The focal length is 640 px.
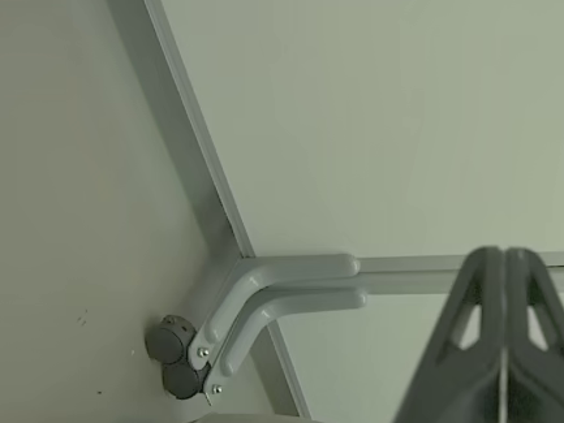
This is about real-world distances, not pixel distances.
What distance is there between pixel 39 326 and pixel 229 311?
27.6 centimetres

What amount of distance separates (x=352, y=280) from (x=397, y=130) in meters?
0.275

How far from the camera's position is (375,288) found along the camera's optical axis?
0.993 meters

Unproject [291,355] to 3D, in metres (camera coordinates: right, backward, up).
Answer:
(0.018, -1.147, -0.251)

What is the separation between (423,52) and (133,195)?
1.357 ft

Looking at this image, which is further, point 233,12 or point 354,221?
point 354,221

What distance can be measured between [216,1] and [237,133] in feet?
0.571

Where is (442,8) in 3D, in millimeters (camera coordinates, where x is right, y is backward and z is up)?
(179, -721, 235)

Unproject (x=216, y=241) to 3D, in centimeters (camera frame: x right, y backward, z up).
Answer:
(-9.2, -105.3, -4.7)

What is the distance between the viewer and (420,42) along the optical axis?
751 millimetres

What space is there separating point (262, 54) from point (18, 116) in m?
0.266

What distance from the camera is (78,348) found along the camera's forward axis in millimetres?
805

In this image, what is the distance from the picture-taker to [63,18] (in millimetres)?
809

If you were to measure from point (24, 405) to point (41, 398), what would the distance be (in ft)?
0.074

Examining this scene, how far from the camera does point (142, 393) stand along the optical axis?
0.898 metres

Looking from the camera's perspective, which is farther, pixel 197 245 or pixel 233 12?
pixel 197 245

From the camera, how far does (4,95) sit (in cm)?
73.2

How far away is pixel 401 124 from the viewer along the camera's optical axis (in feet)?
2.701

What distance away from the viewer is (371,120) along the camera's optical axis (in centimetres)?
83.3

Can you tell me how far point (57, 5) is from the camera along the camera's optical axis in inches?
31.64
